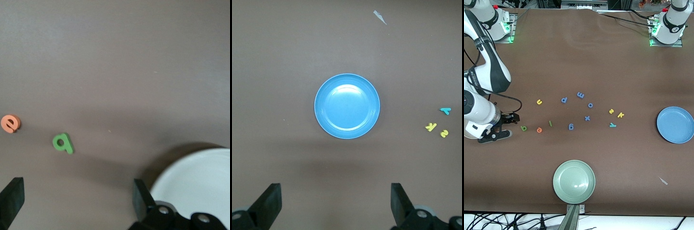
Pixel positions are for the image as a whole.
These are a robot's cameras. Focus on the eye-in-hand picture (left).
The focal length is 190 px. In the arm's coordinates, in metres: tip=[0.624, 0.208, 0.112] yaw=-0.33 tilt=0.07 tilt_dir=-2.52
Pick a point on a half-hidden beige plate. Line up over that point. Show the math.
Half-hidden beige plate: pixel (206, 184)
Going straight down, the gripper lands at: (87, 142)
Offset right in the picture ≈ 0.180 m
Offset up in the picture ≈ -0.066 m
Picture right, in the arm's axes = (cos(yaw), sin(yaw)) = (cos(-0.33), sin(-0.33)) = (0.946, -0.324)
Picture up, in the arm's axes = (-sin(yaw), cos(yaw)) = (0.324, 0.946)
Move = offset right × picture right + offset up × picture up = 0.180 × (0.946, -0.324) + (-0.066) × (0.324, 0.946) = (0.149, -0.121) m
Target = tip + move = (0.624, 0.208) + (0.149, -0.121) = (0.773, 0.087) m
Length of the move = √(0.149² + (-0.121)²) = 0.192 m
Lined up before moving (within 0.02 m)? 0.192 ≥ 0.02, so no
